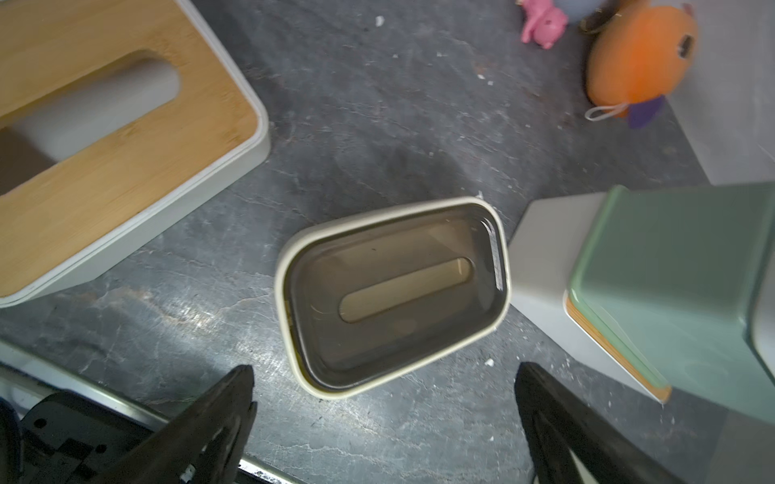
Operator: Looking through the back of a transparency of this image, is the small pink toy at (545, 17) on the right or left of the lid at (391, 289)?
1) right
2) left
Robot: 2
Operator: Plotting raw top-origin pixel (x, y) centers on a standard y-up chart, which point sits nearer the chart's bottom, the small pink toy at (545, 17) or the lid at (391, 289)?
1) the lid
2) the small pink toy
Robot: 2
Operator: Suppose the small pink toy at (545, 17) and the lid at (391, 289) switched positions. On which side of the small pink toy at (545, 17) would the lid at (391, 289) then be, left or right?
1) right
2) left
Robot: 1
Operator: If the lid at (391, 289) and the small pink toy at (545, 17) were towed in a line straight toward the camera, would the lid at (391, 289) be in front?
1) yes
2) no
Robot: 1
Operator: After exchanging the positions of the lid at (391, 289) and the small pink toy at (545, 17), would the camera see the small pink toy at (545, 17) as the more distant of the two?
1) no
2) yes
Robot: 1
